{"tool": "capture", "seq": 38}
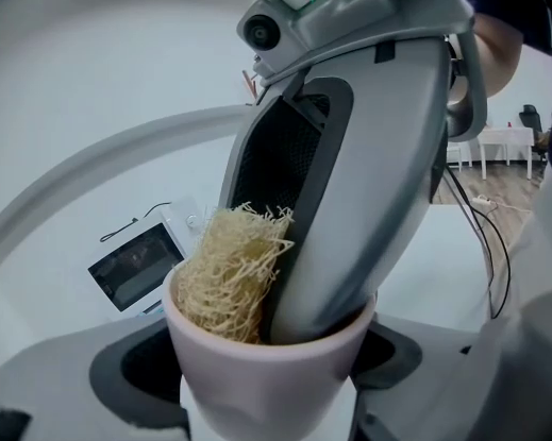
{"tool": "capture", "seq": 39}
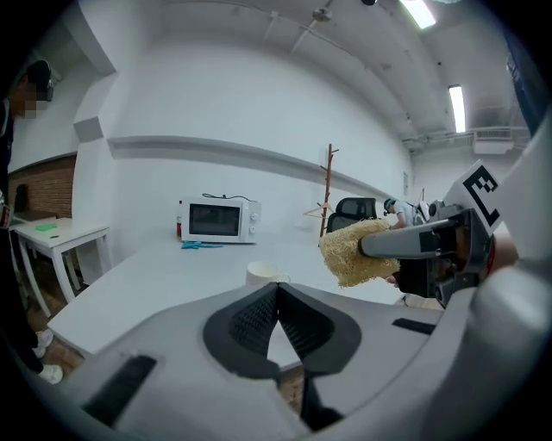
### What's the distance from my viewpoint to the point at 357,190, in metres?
1.656 meters

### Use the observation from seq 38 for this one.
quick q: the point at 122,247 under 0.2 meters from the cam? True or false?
false

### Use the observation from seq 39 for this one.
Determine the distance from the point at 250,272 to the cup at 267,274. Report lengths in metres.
0.042 meters

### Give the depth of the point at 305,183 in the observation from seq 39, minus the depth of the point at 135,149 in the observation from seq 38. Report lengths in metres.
0.675 meters

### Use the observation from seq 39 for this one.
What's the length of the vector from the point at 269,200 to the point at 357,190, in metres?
1.318 meters

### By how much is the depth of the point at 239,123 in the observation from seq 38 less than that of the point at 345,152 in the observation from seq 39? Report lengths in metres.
0.294 meters

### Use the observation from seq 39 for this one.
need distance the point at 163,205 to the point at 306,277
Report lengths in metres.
1.195 meters

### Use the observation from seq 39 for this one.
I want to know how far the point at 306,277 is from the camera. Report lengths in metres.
0.432 meters

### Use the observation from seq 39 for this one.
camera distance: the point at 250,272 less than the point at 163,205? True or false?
true

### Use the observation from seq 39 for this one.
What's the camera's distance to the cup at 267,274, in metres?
0.293 meters

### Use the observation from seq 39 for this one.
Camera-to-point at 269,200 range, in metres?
1.226 meters

